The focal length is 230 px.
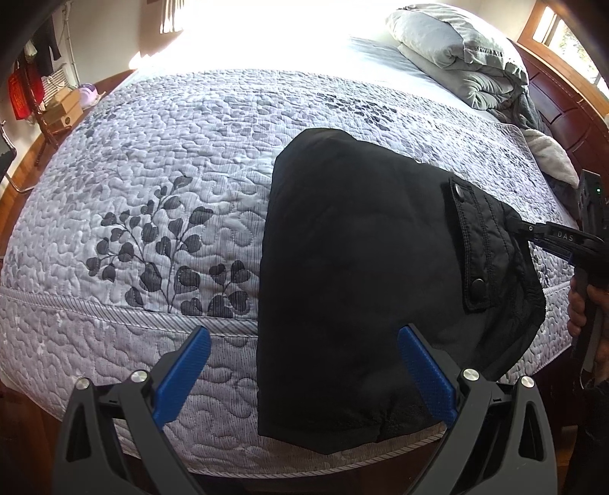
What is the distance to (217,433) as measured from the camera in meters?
0.14

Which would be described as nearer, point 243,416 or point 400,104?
point 243,416

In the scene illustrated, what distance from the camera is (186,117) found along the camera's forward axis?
28.7 centimetres

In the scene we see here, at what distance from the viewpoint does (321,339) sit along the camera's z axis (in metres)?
0.13

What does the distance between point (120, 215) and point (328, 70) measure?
1.952ft

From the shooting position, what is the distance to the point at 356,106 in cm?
37.3

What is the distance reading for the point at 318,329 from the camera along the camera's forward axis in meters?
0.13

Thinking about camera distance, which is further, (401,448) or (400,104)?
(400,104)

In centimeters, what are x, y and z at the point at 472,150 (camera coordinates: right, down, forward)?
(39.2, -25.3, 39.5)

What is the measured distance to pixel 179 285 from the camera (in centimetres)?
18.5

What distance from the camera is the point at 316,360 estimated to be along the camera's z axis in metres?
0.12

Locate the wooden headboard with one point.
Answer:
(563, 107)

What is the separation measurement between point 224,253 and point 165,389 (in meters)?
0.15

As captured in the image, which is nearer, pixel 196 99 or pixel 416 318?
pixel 416 318

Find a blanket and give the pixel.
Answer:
[457,50]

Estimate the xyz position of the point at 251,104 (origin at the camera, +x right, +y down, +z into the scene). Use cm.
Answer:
(-8.9, -25.9, 32.1)

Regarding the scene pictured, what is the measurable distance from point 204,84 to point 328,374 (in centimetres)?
51.7

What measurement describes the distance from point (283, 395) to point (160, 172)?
0.892ft

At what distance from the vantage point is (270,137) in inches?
11.23
